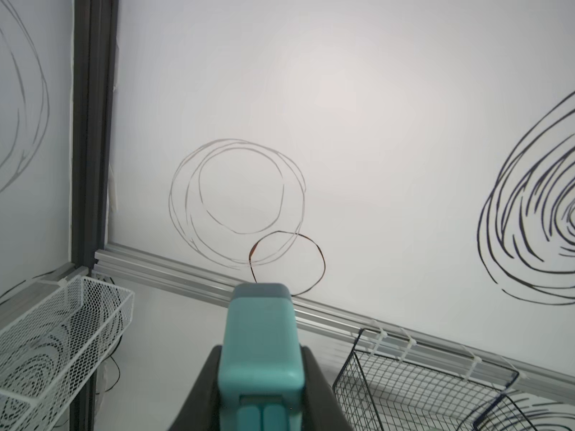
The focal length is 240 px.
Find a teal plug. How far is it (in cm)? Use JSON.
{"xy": [260, 365], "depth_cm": 7.0}
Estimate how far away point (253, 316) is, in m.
0.086
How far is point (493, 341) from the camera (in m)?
0.400
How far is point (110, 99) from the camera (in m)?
0.310
